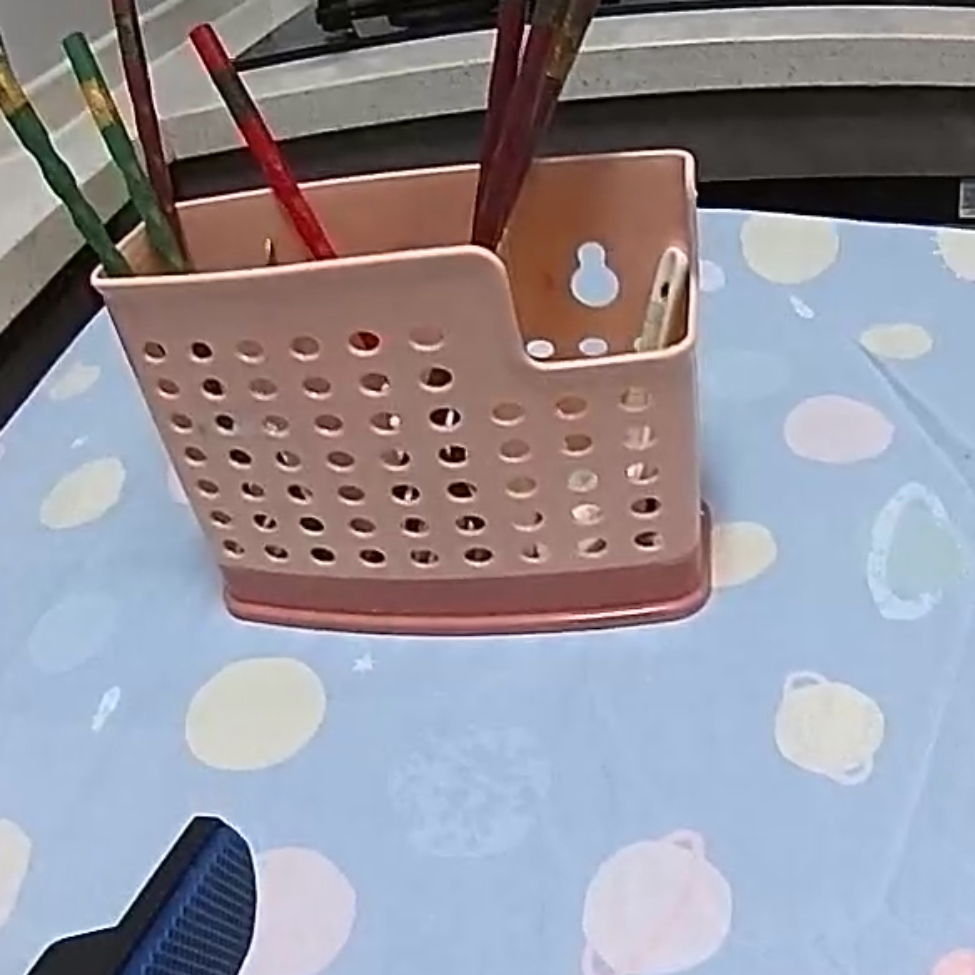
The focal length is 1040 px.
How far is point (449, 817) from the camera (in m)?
0.303
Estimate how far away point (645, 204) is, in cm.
31.3
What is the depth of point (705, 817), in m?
0.295
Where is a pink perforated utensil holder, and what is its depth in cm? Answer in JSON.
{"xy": [426, 434], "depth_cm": 30.6}
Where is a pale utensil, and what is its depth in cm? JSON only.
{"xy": [665, 304], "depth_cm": 32.7}
